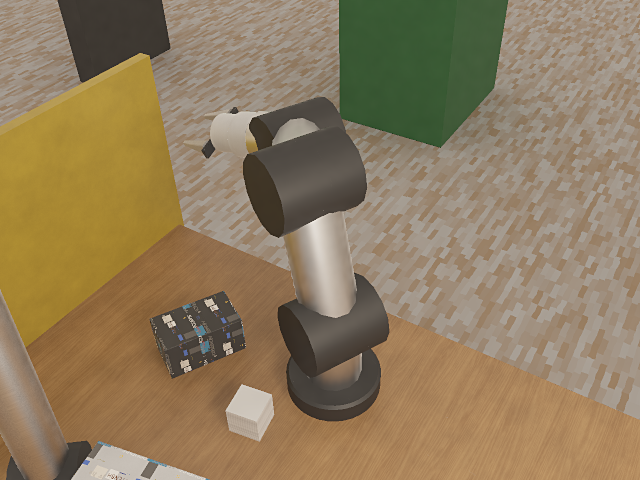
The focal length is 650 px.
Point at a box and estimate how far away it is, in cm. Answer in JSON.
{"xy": [198, 333], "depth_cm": 95.2}
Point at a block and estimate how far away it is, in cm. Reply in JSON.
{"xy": [250, 412], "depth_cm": 86.8}
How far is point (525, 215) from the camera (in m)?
2.402
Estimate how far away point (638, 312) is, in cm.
202.1
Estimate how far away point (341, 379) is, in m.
0.892
